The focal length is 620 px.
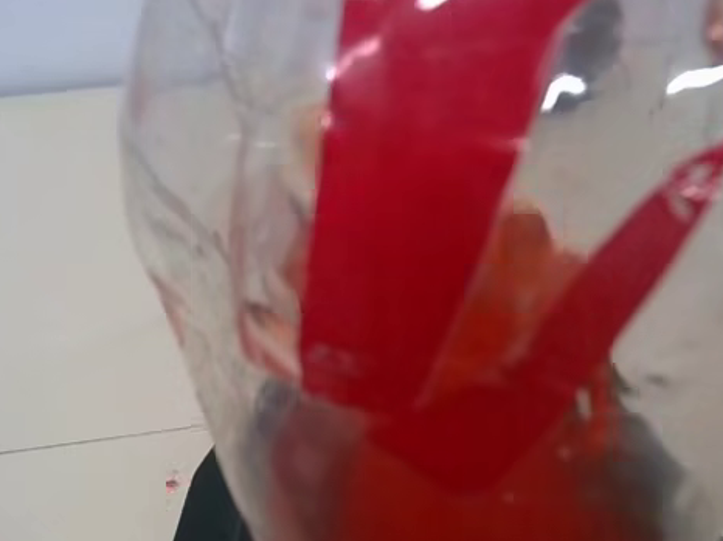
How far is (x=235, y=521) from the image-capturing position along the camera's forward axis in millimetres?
65

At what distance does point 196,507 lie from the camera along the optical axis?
69mm

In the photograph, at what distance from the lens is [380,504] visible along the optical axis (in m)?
0.07

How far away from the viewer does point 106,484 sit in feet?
0.53

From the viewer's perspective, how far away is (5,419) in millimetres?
184

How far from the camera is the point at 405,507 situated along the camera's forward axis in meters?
0.07
